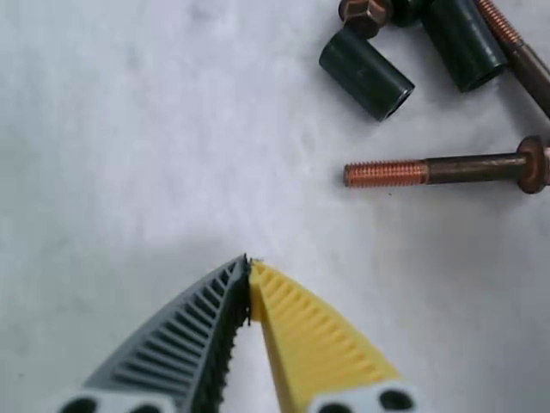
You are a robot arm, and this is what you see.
Operator: What's the depth of pixel x=463, y=323 in this frame?
1. 8.1 cm
2. 23.1 cm
3. 13.6 cm
Robot: 3
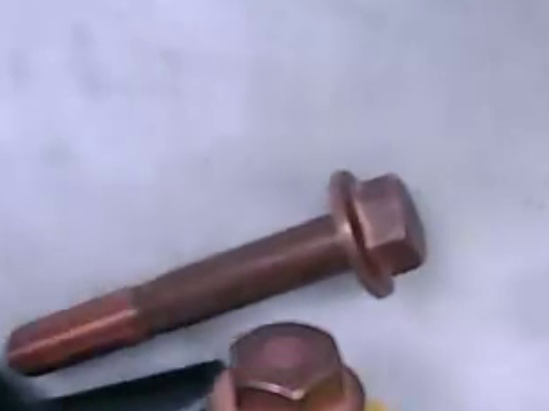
Operator: What's the depth of pixel x=499, y=330 in this frame?
1. 13.4 cm
2. 8.8 cm
Robot: 1
